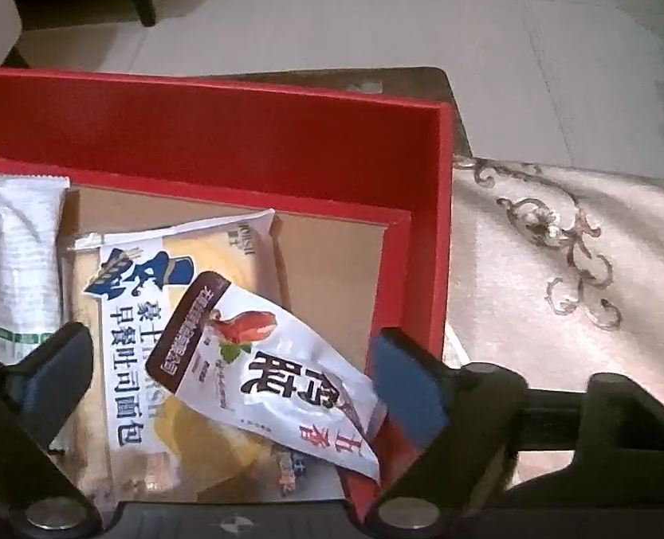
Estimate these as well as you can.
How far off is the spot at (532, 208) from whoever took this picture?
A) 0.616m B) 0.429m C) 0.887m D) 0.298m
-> D
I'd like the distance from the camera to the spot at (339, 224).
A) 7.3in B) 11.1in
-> B
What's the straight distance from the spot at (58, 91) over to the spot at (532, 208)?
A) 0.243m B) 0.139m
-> A
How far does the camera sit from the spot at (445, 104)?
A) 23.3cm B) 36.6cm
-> A
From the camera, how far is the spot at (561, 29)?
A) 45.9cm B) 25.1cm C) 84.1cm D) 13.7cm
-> C
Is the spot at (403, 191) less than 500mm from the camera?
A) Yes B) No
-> A
